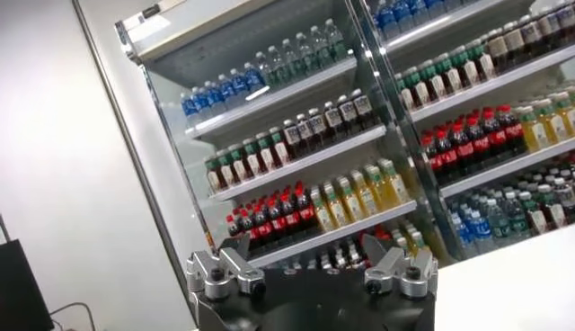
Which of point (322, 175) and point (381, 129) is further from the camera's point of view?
point (322, 175)

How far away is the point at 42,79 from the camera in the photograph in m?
2.219

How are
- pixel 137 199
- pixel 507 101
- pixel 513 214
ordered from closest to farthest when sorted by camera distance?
pixel 513 214 < pixel 507 101 < pixel 137 199

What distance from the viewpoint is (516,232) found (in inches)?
50.80

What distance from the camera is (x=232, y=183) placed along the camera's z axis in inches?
57.68

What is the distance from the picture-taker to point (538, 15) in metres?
1.269

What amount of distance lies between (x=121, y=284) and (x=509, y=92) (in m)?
2.829

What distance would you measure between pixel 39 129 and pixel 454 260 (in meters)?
2.863

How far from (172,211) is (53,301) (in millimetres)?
1207

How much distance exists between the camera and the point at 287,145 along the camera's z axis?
1.439 m

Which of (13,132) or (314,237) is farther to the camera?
(13,132)

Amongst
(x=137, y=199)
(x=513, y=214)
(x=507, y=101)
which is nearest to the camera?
(x=513, y=214)

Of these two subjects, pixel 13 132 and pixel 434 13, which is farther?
pixel 13 132

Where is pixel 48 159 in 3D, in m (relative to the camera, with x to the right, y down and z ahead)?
(-1.829, -0.081, 2.239)

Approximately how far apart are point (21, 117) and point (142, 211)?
47.39 inches

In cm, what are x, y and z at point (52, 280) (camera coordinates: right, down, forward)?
(-181.6, 84.7, 226.6)

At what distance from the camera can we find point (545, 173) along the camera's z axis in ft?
4.610

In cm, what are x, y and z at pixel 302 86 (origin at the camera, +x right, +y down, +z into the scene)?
(7.0, -39.8, 141.8)

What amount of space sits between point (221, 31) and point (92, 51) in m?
1.403

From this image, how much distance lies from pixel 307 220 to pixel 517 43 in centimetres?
121.1

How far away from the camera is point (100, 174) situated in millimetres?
2199

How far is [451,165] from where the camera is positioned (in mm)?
1336

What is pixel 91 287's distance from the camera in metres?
2.234
